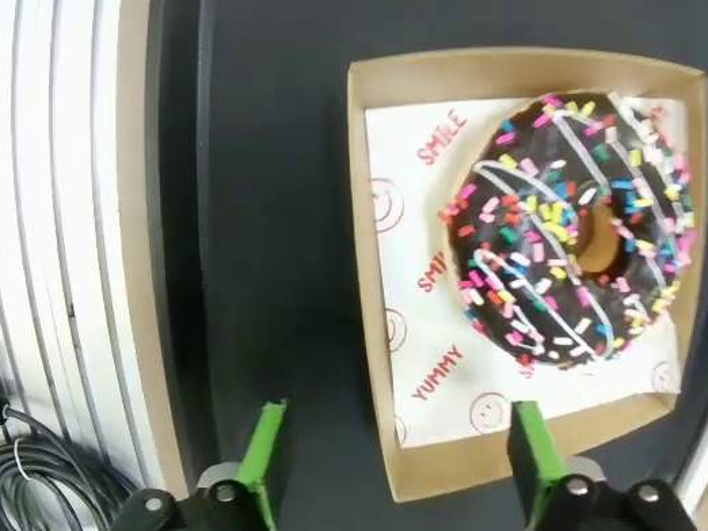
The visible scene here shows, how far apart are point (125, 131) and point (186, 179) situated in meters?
0.026

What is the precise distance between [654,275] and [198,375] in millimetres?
164

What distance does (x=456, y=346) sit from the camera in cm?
17.4

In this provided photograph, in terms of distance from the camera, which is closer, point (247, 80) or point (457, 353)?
point (247, 80)

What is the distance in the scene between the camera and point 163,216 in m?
0.145

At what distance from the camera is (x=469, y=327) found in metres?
0.173

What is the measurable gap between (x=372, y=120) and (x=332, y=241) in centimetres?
4.3

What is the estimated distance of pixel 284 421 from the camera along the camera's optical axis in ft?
0.422

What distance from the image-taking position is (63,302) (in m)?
0.295

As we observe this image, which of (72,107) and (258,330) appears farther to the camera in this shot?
(72,107)

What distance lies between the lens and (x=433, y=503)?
0.210 meters

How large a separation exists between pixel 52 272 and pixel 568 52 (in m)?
0.321

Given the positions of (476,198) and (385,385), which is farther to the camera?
(385,385)

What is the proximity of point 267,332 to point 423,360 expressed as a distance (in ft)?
0.188

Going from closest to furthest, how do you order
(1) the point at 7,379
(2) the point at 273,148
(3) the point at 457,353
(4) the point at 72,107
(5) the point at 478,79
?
(5) the point at 478,79 < (2) the point at 273,148 < (3) the point at 457,353 < (4) the point at 72,107 < (1) the point at 7,379

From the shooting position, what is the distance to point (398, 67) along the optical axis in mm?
127

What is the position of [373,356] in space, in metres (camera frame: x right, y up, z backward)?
(0.007, -0.032, -0.168)

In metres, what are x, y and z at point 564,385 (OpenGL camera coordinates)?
(0.084, -0.048, -0.180)

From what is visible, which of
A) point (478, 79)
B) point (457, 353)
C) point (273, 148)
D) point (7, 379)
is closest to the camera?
point (478, 79)

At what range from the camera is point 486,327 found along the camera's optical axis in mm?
151

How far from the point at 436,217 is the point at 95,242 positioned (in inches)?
9.22

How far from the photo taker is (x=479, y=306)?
14.8cm

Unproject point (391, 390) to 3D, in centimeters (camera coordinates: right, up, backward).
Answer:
(1.4, -4.6, -17.8)
